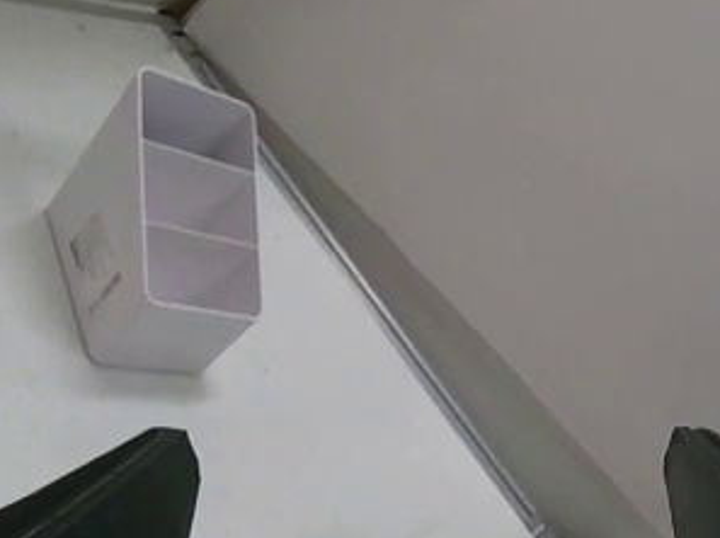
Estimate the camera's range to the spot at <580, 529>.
Depth: 90.1 cm.
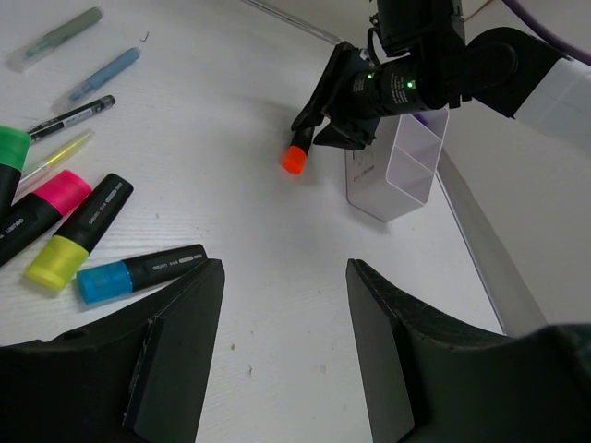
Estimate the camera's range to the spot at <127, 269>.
Depth: 27.5 cm.
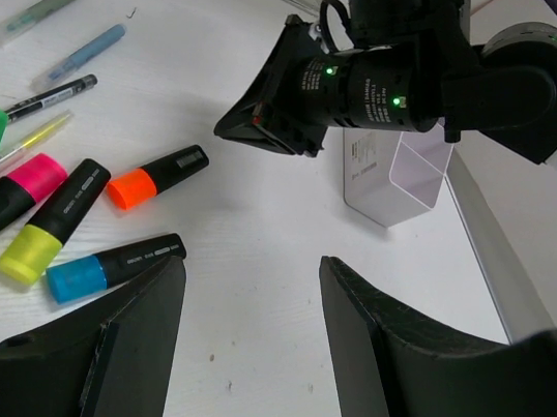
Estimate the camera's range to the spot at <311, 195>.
Depth: 48.6 cm.
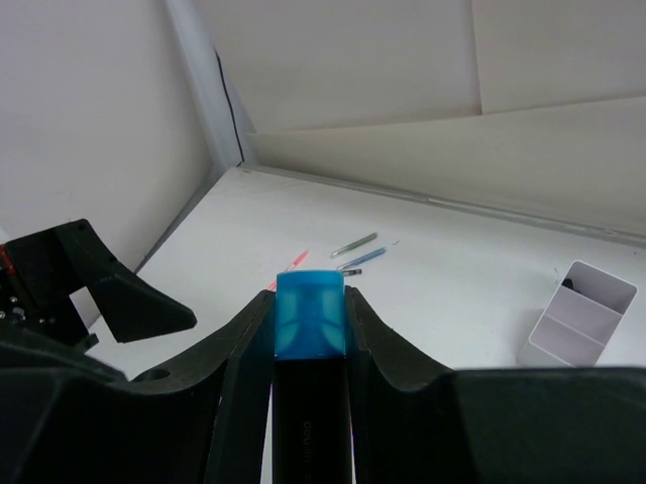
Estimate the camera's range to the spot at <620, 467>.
Depth: 2.9 cm.
